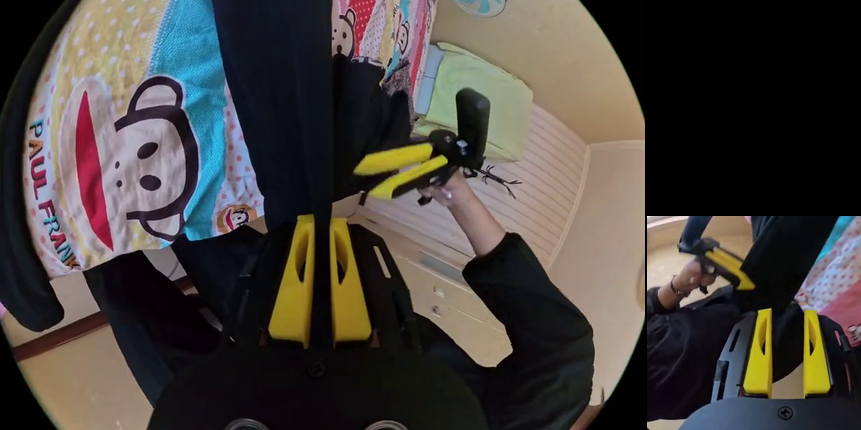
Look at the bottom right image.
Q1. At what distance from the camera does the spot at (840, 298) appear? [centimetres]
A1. The camera is 20.9 centimetres from the spot at (840, 298).

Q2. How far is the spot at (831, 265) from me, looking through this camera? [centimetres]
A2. Approximately 21.4 centimetres.

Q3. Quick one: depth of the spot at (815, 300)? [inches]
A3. Around 10.7 inches.

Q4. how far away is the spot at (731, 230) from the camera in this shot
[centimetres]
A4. 135.3 centimetres or so.

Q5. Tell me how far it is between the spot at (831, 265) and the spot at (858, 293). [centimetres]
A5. ~8.6 centimetres

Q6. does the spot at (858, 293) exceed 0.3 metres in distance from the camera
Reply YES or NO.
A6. NO.

